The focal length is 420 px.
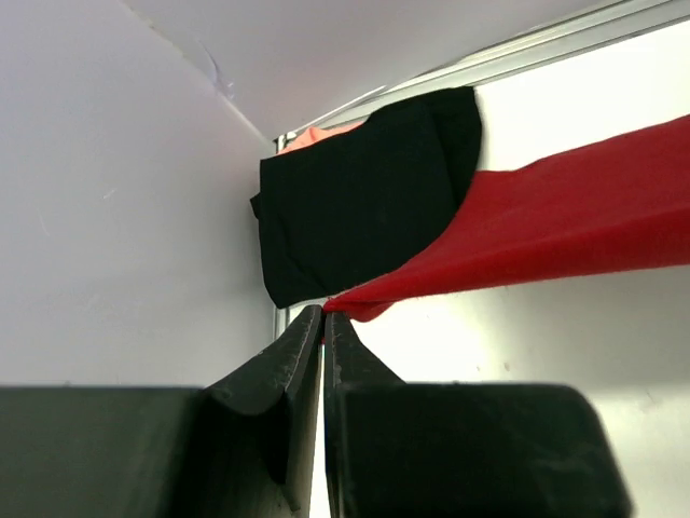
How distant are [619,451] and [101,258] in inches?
20.79

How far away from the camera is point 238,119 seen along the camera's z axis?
0.670 meters

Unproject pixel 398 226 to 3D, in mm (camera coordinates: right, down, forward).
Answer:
(66, -46, 487)

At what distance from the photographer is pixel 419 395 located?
0.111 feet

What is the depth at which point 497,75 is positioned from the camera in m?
0.558

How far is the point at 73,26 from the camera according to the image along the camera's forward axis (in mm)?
430

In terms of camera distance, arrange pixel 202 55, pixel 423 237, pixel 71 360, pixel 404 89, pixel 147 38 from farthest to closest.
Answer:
pixel 404 89 > pixel 202 55 > pixel 147 38 > pixel 423 237 > pixel 71 360

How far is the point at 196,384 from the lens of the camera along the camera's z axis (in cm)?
49.6

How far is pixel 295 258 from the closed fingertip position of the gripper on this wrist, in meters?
0.407

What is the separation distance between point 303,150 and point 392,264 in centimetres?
22.0

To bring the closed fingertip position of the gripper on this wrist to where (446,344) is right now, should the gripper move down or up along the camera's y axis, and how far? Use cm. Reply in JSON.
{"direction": "down", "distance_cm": 7.4}

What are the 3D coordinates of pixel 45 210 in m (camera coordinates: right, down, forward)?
(-0.264, -0.049, 0.373)

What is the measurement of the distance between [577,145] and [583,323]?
20.8 cm

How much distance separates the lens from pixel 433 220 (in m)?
0.471

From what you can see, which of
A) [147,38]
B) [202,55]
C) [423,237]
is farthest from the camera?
[202,55]

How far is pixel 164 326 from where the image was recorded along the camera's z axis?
1.539 feet

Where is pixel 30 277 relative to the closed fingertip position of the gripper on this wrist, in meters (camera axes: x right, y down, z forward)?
(-0.257, -0.007, 0.203)

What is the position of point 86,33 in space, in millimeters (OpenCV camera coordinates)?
(-270, -247, 443)

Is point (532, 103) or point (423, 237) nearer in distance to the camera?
point (423, 237)

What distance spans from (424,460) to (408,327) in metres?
0.491

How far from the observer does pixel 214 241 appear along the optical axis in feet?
1.863

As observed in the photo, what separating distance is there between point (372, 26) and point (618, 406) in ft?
1.675

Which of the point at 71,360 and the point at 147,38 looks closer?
the point at 71,360

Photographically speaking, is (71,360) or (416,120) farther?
(416,120)

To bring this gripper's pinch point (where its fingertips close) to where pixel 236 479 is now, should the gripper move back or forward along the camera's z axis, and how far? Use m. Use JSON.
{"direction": "back", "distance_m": 0.105}

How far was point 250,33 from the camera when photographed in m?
0.539

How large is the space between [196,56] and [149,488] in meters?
0.645
